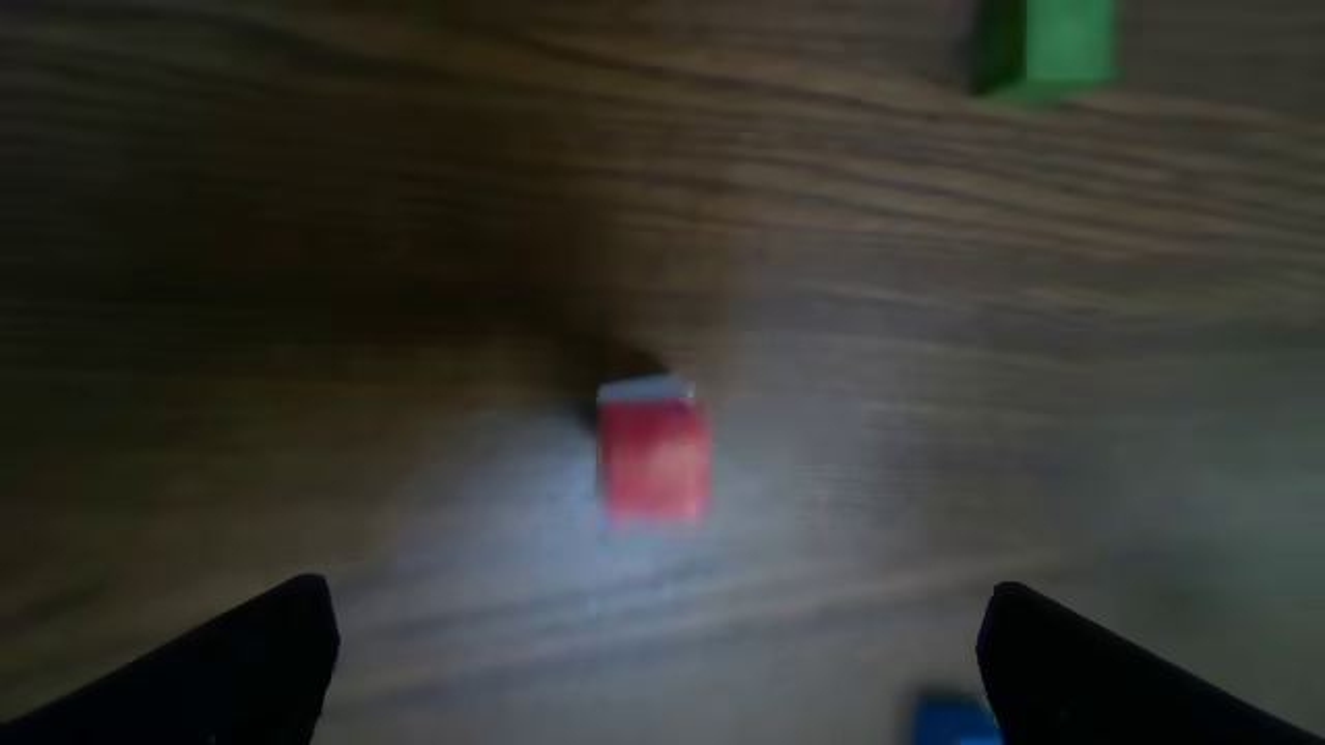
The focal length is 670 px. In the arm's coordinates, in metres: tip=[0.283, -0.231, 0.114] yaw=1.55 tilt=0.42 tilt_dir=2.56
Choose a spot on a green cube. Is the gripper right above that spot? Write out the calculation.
Green cube: pixel (1042, 38)
Spot straight below the gripper: (597, 480)
Offset right in the image: about 0.133 m
Offset up in the image: about 0.124 m
Image right, in the arm's axes = (cos(yaw), sin(yaw)) = (cos(1.55), sin(1.55)) = (0.021, 1.000)
Image up, in the arm's axes = (-sin(yaw), cos(yaw)) = (-1.000, 0.021)
Move = offset right * image right + offset up * image up = 0.133 * (0.021, 1.000) + 0.124 * (-1.000, 0.021) = (-0.121, 0.136) m
Goal = tip + move = (0.283, -0.231) + (-0.121, 0.136) = (0.162, -0.095) m
Distance to move = sqrt((-0.121)^2 + 0.136^2) = 0.182 m
Lined up (within 0.02 m)? 0.182 >= 0.02, so no
